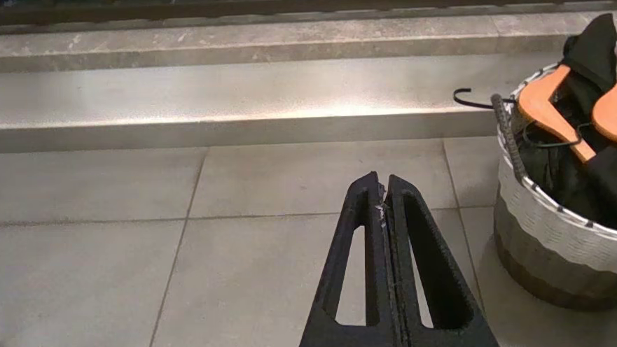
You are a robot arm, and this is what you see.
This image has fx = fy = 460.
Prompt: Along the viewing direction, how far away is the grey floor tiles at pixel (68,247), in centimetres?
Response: roughly 98.4 cm

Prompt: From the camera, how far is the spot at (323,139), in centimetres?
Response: roughly 114.0 cm

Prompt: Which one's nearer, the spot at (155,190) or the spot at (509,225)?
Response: the spot at (509,225)

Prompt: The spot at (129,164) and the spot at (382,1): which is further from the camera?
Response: the spot at (129,164)

